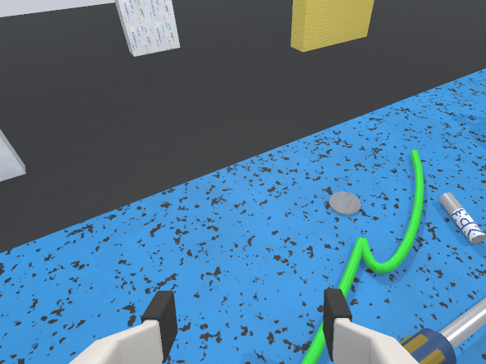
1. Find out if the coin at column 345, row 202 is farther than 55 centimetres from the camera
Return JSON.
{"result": false}
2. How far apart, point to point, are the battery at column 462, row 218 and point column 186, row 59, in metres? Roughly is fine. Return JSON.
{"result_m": 2.45}
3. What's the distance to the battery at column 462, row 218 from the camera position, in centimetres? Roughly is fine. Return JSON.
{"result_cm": 22}
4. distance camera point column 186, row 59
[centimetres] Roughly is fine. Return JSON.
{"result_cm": 240}
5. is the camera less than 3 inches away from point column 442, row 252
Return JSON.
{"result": false}
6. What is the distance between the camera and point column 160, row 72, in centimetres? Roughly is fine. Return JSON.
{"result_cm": 224}
